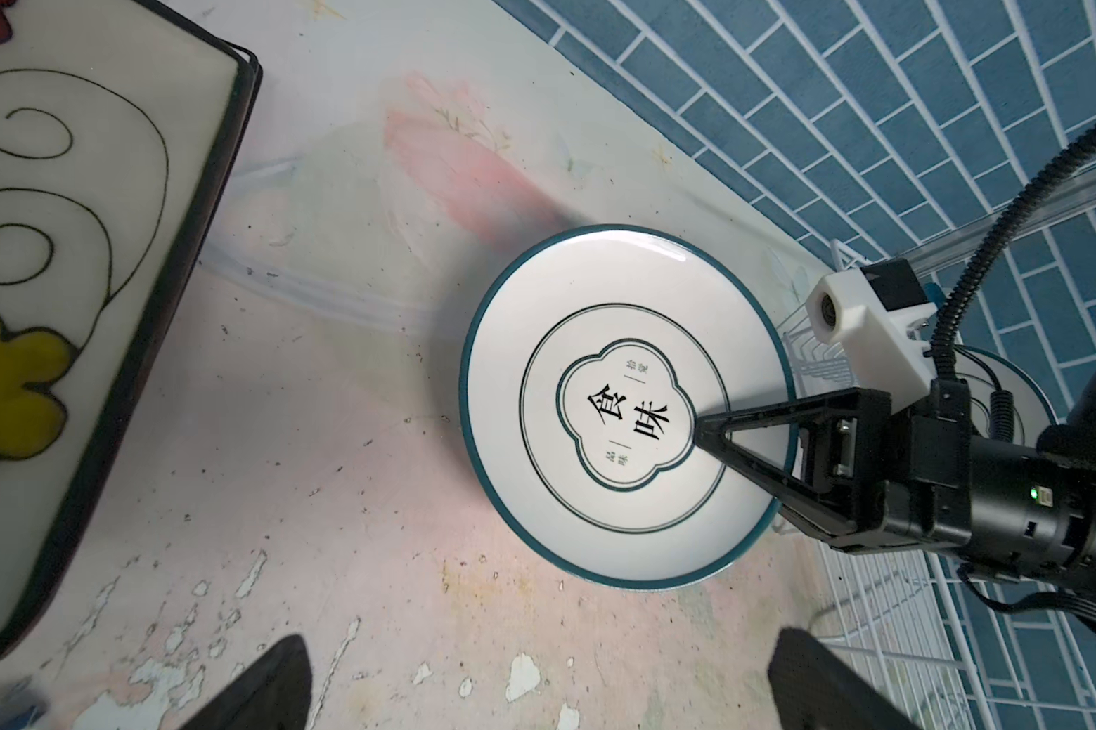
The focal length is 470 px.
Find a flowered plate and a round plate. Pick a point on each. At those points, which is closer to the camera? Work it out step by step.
Flowered plate: at (68, 104), depth ≈ 16.0 cm
Round plate: at (621, 338), depth ≈ 25.9 cm
Comparison: 16.0 < 25.9
Closer: flowered plate
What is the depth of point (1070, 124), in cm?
52.9
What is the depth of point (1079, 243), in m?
0.603
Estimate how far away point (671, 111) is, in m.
0.512
